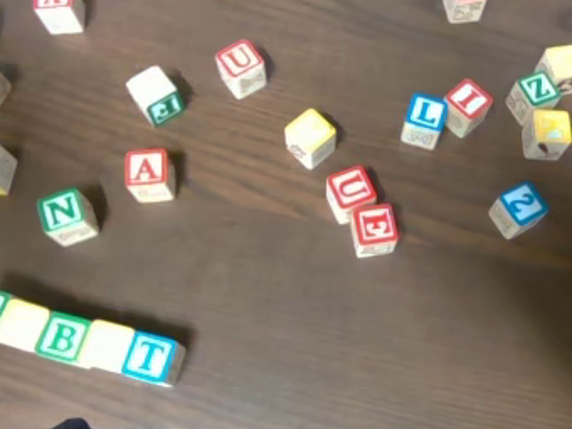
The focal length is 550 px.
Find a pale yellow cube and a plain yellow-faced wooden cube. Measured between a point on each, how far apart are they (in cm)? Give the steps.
Pale yellow cube: pixel (106, 345), depth ≈ 36.9 cm
Plain yellow-faced wooden cube: pixel (21, 325), depth ≈ 37.0 cm
Gap across the image ≈ 6.1 cm
Depth gap = 37.0 - 36.9 = 0.1 cm
Distance = √(gap across the image² + depth gap²) = √(6.1² + 0.1²) = 6.1 cm
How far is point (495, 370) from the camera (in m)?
0.413
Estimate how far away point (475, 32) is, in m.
0.515
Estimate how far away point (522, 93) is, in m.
0.463
